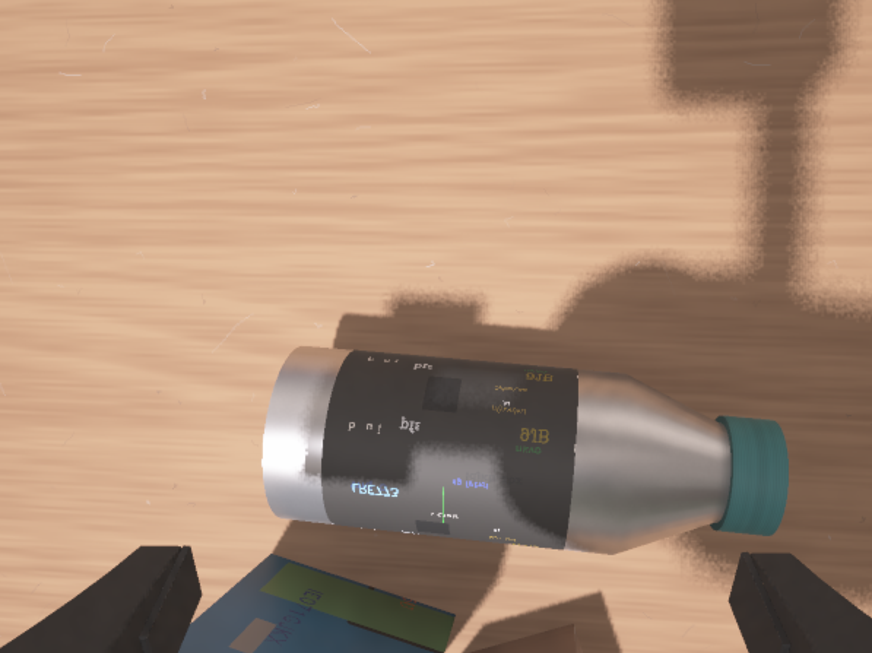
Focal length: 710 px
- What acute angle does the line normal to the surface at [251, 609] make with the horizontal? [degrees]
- 0 deg
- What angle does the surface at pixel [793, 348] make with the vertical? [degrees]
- 90 deg
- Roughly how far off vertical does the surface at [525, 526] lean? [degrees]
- 53 deg
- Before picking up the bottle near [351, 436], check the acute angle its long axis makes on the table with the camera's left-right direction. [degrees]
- 4 deg
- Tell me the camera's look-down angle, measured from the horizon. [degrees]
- 81 deg
